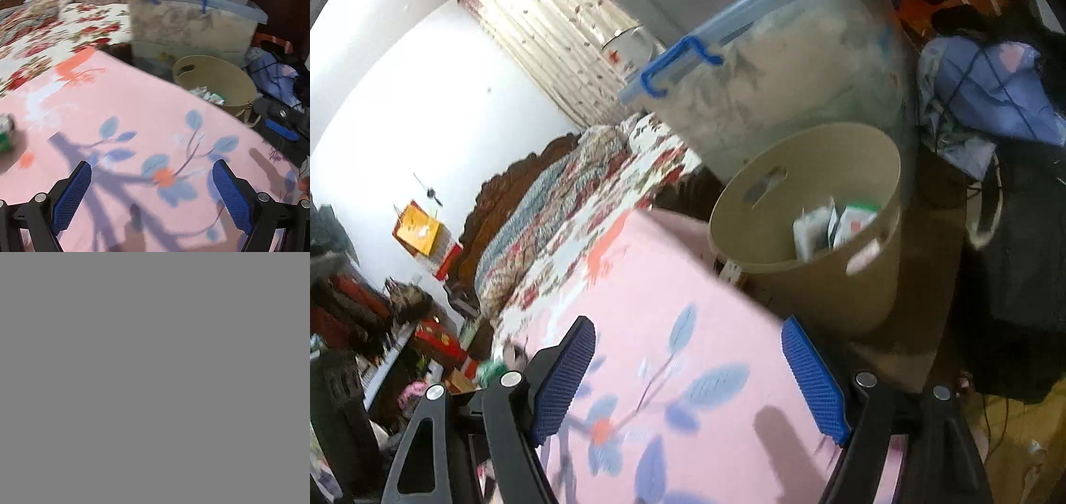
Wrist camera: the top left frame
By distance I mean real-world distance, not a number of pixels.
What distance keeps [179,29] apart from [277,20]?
0.898 metres

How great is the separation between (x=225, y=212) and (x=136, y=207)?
0.107 meters

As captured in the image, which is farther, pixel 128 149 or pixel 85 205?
pixel 128 149

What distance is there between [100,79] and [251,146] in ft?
1.039

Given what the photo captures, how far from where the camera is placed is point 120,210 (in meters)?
0.169

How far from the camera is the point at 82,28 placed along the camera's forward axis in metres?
0.778

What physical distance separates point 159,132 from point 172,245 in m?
0.156

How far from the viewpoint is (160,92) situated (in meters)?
0.303

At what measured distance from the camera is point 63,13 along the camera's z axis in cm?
101.6

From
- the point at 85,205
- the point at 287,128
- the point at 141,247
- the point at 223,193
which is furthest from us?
the point at 287,128

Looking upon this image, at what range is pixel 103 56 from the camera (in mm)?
409

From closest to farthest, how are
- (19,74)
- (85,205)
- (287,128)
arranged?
(85,205)
(287,128)
(19,74)

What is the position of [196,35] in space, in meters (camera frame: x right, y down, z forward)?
(0.123, -0.263, 0.429)

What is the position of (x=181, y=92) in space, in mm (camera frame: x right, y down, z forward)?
(49, -62, 303)

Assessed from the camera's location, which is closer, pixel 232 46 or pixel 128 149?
pixel 128 149

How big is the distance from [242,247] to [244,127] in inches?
7.37

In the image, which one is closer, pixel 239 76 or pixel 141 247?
pixel 141 247

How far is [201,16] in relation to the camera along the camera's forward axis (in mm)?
379

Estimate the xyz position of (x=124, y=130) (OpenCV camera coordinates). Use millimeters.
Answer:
(-45, 6, 246)

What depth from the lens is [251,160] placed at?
0.714 ft

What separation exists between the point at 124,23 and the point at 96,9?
20.98 inches

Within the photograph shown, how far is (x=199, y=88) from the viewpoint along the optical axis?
1.612 ft

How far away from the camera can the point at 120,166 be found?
207 millimetres
